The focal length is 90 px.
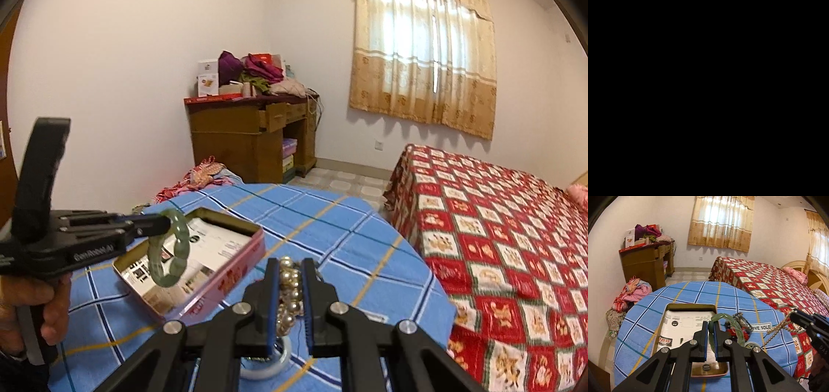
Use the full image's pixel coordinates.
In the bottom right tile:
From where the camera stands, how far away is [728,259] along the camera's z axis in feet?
3.77

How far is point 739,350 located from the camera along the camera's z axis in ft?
0.21

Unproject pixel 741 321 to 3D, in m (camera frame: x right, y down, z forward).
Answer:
(0.092, 0.062, 0.252)

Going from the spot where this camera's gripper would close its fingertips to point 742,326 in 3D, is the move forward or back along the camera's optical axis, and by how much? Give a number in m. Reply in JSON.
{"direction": "forward", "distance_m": 0.113}

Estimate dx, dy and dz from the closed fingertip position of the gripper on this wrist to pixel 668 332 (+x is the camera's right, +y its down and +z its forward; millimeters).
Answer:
(-110, 52, 91)

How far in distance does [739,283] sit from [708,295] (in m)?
0.39

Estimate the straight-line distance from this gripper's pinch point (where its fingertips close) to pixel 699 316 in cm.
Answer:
15.2

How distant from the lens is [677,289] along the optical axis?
0.39 m

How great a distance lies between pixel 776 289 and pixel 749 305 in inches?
15.97

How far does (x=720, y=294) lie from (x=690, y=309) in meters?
0.17

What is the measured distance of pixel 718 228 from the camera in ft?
5.31

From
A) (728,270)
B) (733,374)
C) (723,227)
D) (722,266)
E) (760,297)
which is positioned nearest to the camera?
(733,374)

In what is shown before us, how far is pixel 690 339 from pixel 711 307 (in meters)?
0.11

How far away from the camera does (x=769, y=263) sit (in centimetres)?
224.3

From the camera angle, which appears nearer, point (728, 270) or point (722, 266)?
point (728, 270)

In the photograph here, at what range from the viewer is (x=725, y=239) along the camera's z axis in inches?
70.63

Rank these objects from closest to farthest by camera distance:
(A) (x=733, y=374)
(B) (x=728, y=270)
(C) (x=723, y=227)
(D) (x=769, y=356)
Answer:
(A) (x=733, y=374)
(D) (x=769, y=356)
(B) (x=728, y=270)
(C) (x=723, y=227)

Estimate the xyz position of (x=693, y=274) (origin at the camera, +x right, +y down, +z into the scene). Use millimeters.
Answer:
(-391, -611, 2115)

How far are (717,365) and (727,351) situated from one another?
147 millimetres

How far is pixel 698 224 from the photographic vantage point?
1.51 m

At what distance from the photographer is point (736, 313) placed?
0.990 ft

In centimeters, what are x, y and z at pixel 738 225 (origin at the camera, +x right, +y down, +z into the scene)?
(68.2, -174.4, 157.6)

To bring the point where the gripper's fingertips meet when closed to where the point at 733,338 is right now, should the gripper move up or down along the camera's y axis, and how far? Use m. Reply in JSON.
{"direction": "down", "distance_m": 0.064}

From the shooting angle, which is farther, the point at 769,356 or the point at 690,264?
the point at 690,264

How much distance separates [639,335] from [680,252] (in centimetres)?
216.3

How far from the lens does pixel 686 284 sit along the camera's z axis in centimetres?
43.5

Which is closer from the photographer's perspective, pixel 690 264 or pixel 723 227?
pixel 723 227
